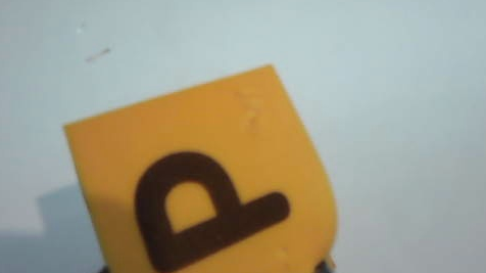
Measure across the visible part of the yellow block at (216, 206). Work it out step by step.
Physical size ≈ 4.9 cm
Endpoints: (100, 242), (324, 173)
Apparent size = sqrt((324 - 100)^2 + (242 - 173)^2) = 234 px
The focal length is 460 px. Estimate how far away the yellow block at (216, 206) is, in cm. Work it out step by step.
Distance from the camera = focal length * physical size / apparent size = 460 * 4.9 / 234 = 9.6 cm
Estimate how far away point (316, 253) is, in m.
0.096
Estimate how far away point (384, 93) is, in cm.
28.4
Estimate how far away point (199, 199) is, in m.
0.097
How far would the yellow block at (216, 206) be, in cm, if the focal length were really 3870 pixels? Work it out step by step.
Distance from the camera = focal length * physical size / apparent size = 3870 * 4.9 / 234 = 81.0 cm
